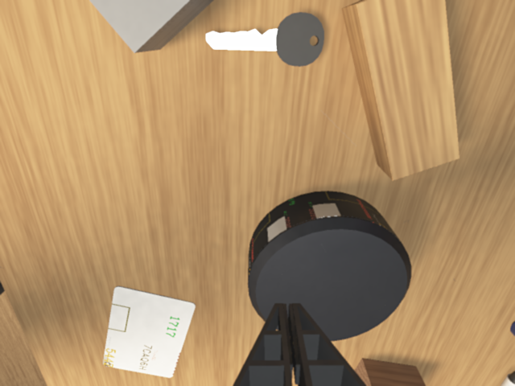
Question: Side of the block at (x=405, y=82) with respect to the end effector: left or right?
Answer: Right

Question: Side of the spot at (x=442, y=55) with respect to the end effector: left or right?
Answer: Right

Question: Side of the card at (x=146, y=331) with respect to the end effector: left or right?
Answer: Left

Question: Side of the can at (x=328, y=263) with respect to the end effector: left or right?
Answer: Right

